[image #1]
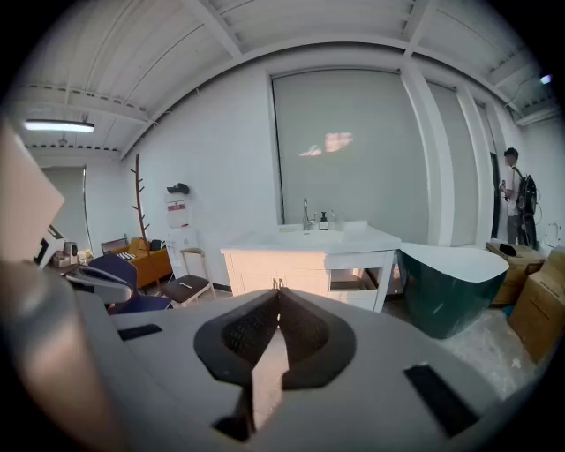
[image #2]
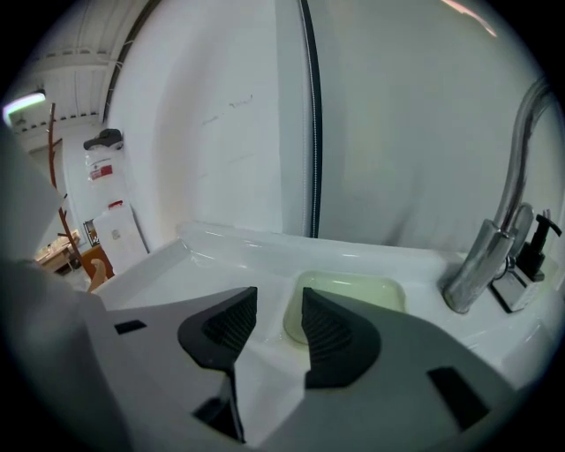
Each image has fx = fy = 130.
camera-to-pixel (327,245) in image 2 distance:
0.181m
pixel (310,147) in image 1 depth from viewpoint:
1.183m
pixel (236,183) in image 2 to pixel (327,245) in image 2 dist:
0.169m
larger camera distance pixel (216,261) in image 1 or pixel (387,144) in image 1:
pixel (216,261) in image 1
